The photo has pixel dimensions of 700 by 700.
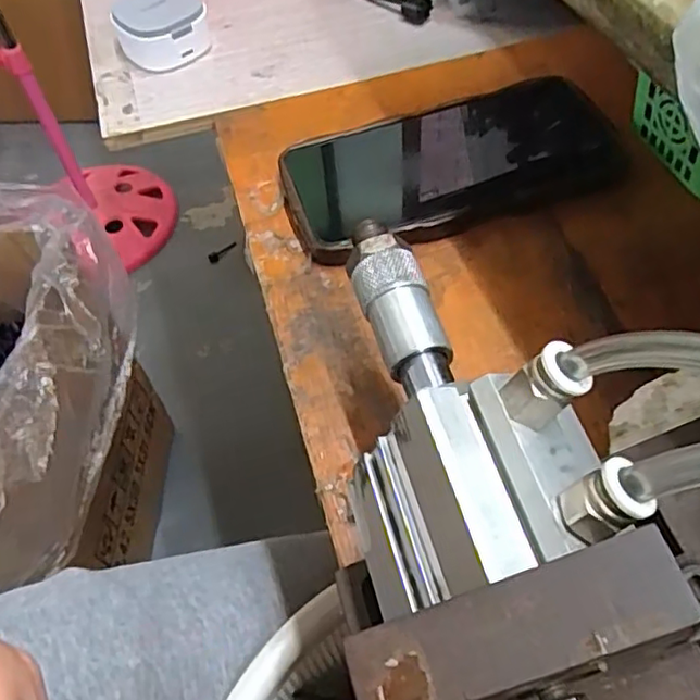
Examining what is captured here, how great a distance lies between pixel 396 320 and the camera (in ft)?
0.711

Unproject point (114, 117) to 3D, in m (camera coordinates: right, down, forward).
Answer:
(-0.138, -0.136, 0.393)

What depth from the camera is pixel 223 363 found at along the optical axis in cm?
114.8

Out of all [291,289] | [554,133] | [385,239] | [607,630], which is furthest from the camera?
[554,133]

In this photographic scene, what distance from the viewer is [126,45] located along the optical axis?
0.415 meters

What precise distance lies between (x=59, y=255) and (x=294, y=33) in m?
0.375

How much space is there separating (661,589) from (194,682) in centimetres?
32.3

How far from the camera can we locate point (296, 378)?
29.0cm

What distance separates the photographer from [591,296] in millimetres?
306

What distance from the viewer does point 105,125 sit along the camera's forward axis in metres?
0.398

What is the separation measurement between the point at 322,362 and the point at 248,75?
0.706 feet

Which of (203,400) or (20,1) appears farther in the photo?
(20,1)

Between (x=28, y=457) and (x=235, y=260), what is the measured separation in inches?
29.28

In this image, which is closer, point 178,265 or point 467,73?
point 467,73

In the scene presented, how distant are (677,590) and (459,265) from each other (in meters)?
0.207

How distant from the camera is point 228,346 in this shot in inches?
45.01

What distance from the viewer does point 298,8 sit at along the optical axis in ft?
1.462

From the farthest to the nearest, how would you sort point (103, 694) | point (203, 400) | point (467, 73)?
point (203, 400), point (467, 73), point (103, 694)

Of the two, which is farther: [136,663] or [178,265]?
[178,265]

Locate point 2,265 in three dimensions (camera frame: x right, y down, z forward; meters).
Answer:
(-0.380, -0.092, 0.735)

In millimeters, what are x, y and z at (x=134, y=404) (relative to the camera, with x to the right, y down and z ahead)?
(-291, 74, 911)

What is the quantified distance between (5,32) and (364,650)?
1.232 meters

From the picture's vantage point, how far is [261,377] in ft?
3.801
